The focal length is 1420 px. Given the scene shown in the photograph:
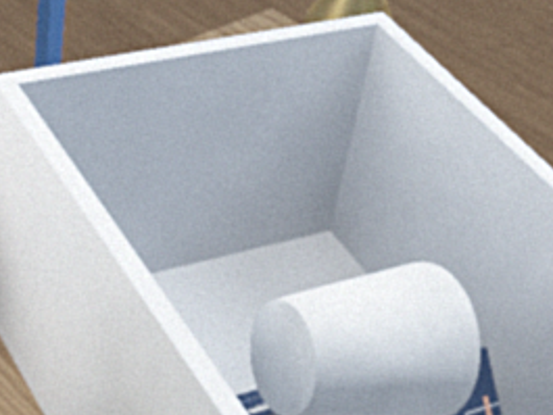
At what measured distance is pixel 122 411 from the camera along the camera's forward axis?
702 millimetres

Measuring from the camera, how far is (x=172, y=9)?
2.901 metres

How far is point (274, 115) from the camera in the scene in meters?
0.888

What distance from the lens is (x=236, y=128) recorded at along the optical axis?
878mm

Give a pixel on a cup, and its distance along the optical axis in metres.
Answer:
(370,347), 0.659 metres

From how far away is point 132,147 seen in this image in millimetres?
843

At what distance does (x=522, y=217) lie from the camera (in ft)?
2.623

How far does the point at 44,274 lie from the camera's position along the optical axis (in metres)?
0.762
